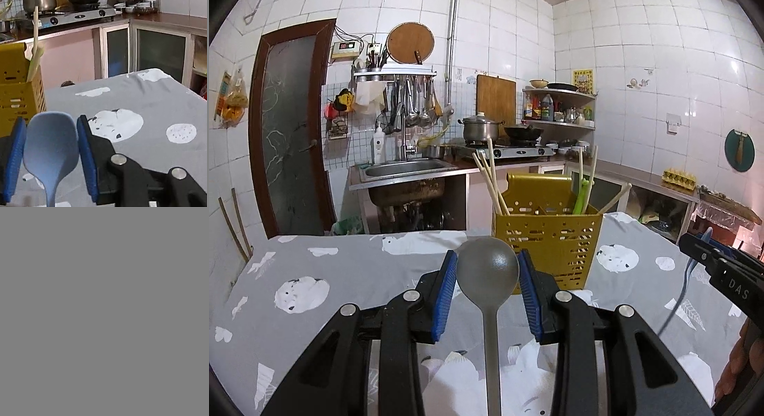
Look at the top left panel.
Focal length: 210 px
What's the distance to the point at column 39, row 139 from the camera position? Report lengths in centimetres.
11.0 centimetres.
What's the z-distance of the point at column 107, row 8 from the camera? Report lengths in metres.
1.476 metres.
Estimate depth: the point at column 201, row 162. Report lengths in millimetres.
281 millimetres.
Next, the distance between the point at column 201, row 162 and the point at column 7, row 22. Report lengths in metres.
1.517 metres.
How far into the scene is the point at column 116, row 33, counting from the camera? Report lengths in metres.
1.520 metres.
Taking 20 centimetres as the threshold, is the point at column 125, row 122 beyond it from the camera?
Yep.
